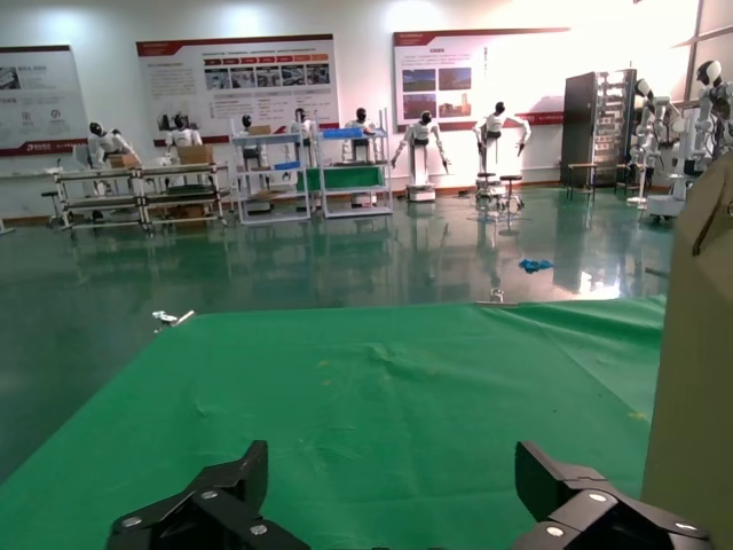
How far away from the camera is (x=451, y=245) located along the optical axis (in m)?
3.943

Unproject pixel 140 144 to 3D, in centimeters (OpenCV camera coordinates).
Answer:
(-286.9, -164.3, 573.8)

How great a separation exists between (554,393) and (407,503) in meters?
0.268

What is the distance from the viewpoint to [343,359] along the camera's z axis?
706mm

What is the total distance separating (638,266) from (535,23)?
405.9 cm

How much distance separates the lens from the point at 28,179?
5605 mm

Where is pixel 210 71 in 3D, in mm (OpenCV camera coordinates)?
(-1921, -2521, 5596)

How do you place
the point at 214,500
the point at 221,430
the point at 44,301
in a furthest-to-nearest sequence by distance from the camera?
the point at 44,301 > the point at 221,430 > the point at 214,500

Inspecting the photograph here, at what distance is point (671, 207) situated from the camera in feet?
14.324

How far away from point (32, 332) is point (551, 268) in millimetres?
3500

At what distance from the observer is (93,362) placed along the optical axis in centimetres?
238.8

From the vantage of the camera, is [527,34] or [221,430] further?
[527,34]

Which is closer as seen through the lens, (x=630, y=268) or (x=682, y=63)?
(x=630, y=268)

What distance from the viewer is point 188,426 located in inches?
22.03

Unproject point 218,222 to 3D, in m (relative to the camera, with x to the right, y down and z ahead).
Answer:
(-1.670, -0.574, 5.167)

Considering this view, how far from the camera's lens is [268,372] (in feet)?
2.217

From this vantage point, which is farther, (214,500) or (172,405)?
(172,405)

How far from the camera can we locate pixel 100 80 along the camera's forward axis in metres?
5.493

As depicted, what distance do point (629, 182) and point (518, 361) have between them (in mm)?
5968

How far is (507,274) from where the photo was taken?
10.543ft

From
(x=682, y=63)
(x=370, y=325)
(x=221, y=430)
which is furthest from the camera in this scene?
(x=682, y=63)

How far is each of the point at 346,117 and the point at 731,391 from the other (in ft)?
19.955

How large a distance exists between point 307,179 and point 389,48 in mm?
2142
